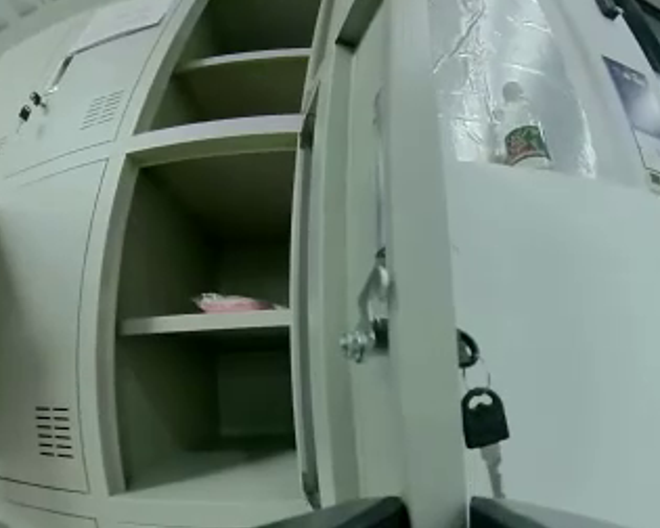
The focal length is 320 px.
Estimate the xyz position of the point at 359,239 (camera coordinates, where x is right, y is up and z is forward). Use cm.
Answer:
(1.5, 1.3, 16.9)

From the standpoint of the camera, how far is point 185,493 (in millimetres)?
309

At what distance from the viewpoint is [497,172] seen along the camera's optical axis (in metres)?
0.302

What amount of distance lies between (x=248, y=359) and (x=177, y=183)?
0.405m

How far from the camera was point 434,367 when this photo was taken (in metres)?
0.096

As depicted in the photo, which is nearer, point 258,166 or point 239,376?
point 258,166

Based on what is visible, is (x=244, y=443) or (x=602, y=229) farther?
(x=244, y=443)

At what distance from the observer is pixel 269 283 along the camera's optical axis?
0.755m

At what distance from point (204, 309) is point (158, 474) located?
9.33 inches

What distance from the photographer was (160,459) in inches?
16.89

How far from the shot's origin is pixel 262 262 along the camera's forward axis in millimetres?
772

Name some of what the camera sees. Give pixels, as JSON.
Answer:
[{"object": "small dark key tag", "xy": [482, 422]}]

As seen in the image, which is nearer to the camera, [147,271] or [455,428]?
[455,428]

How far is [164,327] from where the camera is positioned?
40.7 cm

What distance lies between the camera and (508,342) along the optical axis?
24.9 cm

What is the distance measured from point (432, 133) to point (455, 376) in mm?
95

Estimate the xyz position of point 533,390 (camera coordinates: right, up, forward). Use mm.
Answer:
(184, -113, 232)

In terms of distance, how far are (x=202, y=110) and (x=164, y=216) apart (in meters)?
0.249
